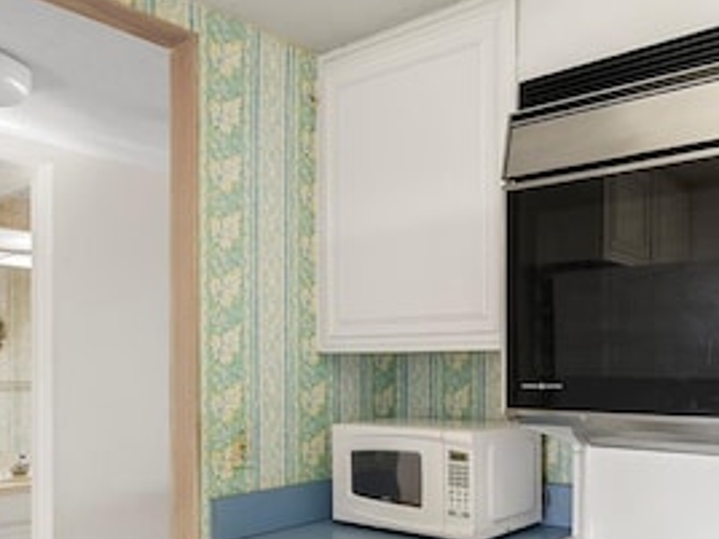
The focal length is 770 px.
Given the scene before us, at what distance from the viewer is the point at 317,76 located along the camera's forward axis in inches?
87.6

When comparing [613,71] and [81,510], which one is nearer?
[613,71]

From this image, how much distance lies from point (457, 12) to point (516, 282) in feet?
2.26

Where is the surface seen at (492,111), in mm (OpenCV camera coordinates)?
(308, -349, 1788)

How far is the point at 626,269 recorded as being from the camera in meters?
1.43

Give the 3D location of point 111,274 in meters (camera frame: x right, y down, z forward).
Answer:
(-0.94, 0.04, 3.13)

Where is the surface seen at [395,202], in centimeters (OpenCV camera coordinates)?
(10, -16, 197)

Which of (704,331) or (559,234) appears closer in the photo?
(704,331)

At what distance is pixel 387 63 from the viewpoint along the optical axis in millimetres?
2029

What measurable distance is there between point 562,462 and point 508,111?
2.83 feet

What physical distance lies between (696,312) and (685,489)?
0.50 meters

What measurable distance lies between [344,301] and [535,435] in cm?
61

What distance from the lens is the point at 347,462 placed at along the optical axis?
1.96 m

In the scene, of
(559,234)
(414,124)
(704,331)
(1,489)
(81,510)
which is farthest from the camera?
(1,489)

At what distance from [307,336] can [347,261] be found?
0.24m

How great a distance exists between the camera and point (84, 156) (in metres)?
3.14

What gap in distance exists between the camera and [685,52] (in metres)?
1.47

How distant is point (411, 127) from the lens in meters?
1.95

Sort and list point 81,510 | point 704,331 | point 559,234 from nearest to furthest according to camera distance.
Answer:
point 704,331 < point 559,234 < point 81,510

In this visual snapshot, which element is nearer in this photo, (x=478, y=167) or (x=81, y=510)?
(x=478, y=167)

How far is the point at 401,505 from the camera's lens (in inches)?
70.8

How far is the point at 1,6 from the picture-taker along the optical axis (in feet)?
6.75

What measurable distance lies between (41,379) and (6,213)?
148cm
